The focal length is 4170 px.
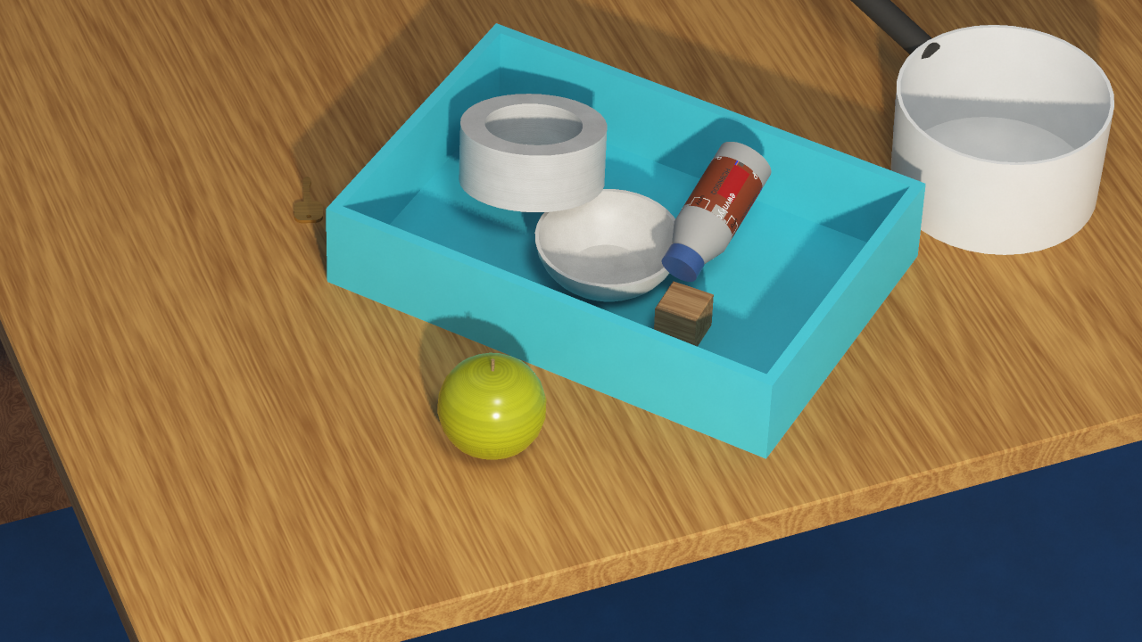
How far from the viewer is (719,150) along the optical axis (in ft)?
10.50

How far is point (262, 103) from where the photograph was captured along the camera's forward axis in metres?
3.37

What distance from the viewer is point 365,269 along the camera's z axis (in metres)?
3.19

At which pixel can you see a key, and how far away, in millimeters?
[308,206], 3275 millimeters

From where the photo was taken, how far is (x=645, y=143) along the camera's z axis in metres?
3.32

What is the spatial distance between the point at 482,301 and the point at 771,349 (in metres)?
0.22

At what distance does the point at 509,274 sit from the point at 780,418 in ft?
0.75

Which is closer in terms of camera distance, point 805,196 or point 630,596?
point 805,196

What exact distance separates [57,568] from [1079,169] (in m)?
1.42

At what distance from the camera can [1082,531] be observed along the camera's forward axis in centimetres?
432.4

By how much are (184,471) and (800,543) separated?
134.9 cm

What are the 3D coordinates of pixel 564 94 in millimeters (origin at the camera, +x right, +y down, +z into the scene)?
(-5, -181, 3330)

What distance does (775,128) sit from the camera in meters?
3.25

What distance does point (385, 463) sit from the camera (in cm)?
307.4

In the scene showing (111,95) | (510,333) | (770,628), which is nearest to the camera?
(510,333)

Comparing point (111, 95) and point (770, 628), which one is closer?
point (111, 95)

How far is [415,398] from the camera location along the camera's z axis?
10.253 feet

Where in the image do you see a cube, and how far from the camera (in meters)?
(684, 313), 3.147 meters

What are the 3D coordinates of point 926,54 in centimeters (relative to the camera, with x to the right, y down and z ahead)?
(28.1, -21.1, 330.2)
